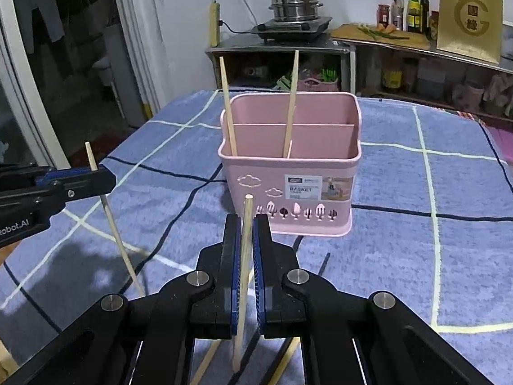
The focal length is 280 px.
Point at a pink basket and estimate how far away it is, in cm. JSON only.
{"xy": [304, 191], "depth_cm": 28.3}
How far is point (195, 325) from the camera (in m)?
0.064
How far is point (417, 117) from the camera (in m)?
0.482
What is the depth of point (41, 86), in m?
2.440
